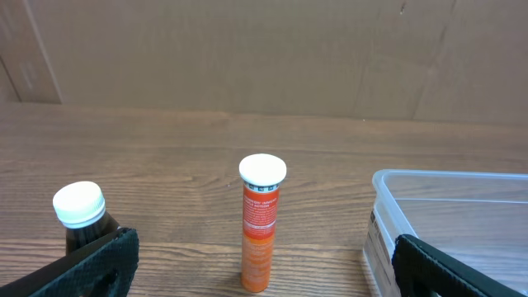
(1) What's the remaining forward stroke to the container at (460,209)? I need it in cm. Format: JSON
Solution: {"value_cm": 15.2}
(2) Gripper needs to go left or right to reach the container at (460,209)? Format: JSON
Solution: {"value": "right"}
